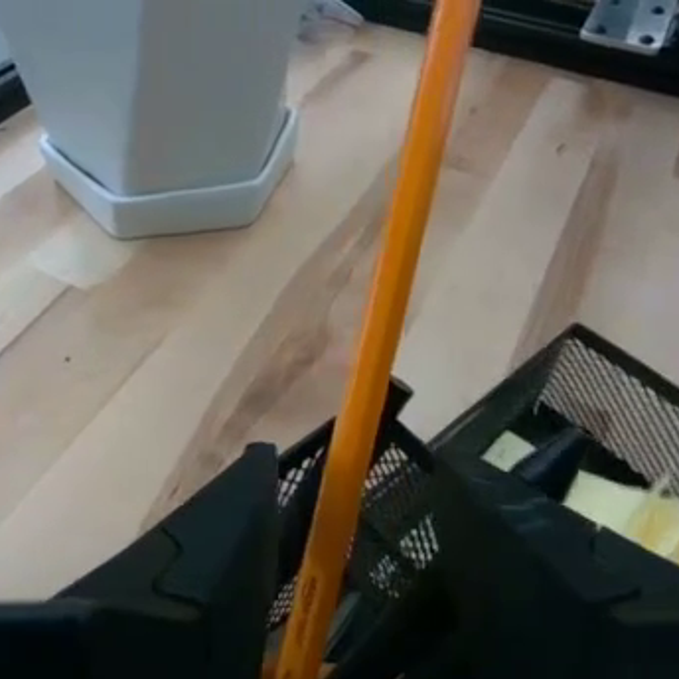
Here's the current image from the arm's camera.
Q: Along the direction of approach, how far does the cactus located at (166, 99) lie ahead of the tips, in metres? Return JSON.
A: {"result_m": 0.176}
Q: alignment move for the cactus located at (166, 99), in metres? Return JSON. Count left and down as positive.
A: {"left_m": 0.063, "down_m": -0.066}
